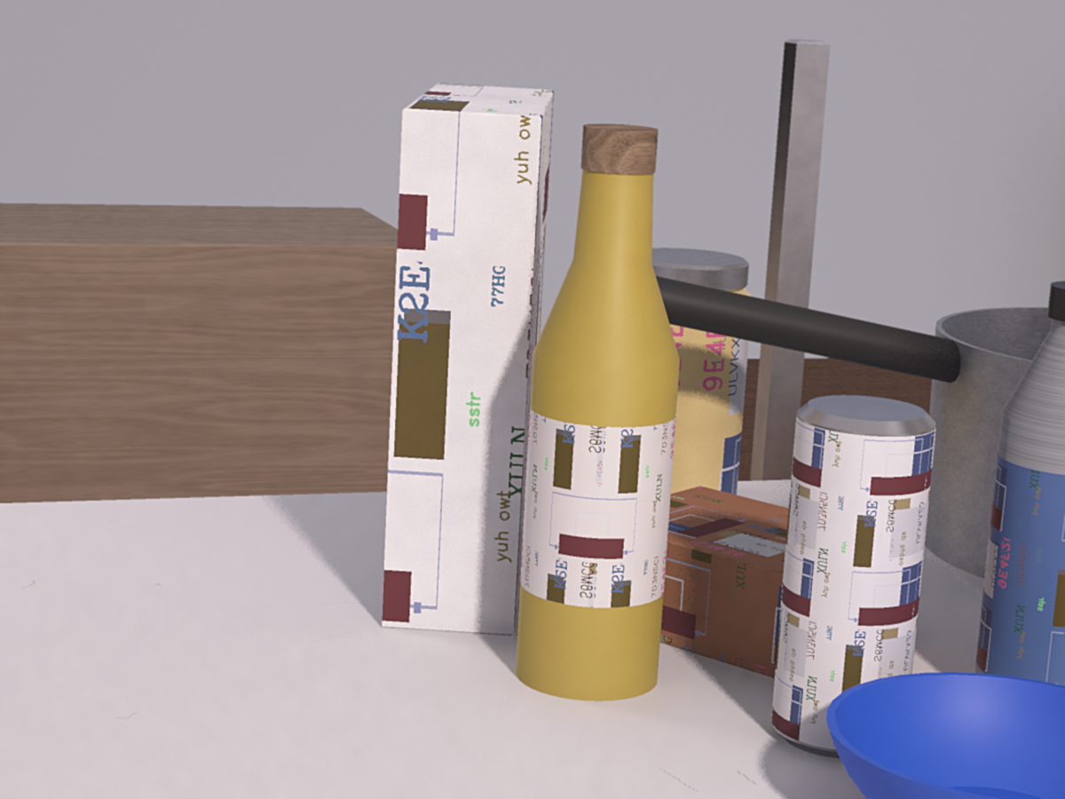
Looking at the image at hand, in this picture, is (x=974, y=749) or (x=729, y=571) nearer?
(x=974, y=749)

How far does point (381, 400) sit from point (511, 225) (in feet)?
9.061

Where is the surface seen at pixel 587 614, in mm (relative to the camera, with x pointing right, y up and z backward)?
(22, -87, -854)

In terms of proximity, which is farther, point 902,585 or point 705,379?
point 705,379

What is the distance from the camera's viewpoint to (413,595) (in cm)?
93.5

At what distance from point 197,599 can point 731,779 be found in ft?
0.957

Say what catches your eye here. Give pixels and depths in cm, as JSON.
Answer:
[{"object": "box", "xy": [464, 354], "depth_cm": 91.1}]

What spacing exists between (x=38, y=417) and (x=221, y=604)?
8.534 ft

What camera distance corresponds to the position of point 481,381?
91.3 cm

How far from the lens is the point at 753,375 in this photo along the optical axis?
5.700 metres

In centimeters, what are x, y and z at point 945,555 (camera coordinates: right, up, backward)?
(21.4, -8.1, -109.0)

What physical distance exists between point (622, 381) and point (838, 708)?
6.23 inches

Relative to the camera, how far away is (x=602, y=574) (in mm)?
851

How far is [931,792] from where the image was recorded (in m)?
0.693

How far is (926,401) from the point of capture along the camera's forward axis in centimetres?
549.1

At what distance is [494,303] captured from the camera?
0.905 metres

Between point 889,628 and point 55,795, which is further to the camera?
point 889,628

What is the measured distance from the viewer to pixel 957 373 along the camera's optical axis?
3.506 ft
